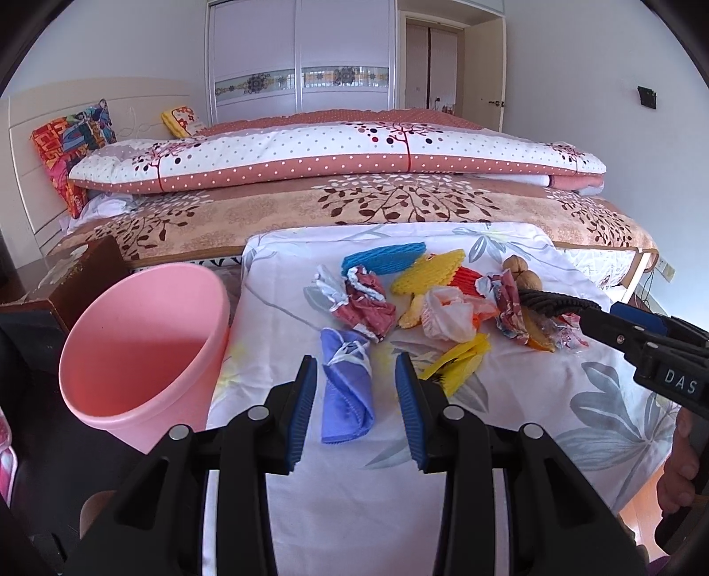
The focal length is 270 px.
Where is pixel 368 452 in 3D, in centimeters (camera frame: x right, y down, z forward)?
(0.9, 10.9, 16.3)

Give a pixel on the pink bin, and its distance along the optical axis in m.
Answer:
(142, 337), 0.293 m

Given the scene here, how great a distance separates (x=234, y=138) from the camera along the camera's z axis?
0.541 m

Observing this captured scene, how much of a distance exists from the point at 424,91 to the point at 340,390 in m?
3.831

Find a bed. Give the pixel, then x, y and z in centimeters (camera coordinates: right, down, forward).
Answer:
[355, 208], at (-0.1, -14.5, 46.0)

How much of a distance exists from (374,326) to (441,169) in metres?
0.546

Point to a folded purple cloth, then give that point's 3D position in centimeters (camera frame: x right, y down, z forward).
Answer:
(346, 395), at (-0.6, 6.8, 17.3)

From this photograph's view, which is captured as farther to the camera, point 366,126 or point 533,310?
point 366,126

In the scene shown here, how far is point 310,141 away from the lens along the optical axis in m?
0.549

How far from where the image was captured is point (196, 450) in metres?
0.062

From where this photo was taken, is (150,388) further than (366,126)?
No

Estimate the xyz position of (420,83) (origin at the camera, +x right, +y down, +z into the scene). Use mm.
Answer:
(834, -2695, 2684)

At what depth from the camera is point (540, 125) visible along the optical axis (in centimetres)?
162.8

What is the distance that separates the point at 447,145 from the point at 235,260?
0.549 meters

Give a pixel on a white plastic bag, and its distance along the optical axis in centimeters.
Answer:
(448,315), 20.5 centimeters

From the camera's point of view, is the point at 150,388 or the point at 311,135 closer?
the point at 150,388

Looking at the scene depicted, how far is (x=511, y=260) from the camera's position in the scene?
31.3 centimetres

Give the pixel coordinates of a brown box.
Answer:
(84, 275)

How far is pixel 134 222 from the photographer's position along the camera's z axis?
18.38 inches

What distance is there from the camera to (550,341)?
21.2 centimetres

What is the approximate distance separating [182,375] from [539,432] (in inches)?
8.38

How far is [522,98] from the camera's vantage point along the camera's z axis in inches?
67.60

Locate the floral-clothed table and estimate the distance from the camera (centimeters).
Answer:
(554, 412), 17.0 centimeters
